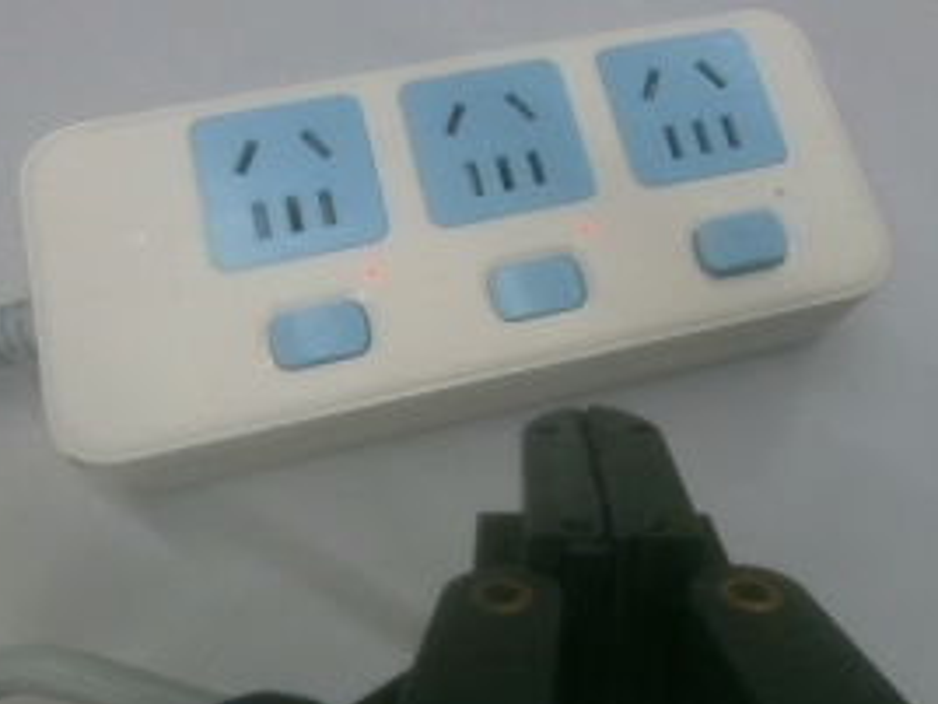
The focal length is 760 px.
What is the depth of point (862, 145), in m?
0.193
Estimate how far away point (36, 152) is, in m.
0.146
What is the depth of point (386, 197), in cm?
14.7
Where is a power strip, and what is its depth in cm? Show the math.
Pixel: (362, 257)
Opposite edges: (35, 321), (857, 167)
Size in pixels = √((857 − 35)² + (321 − 167)²) = 836 px
True size ≈ 16.3 cm
Depth = focal length × true size / size in pixels = 760 × 16.3 / 836 = 14.8 cm
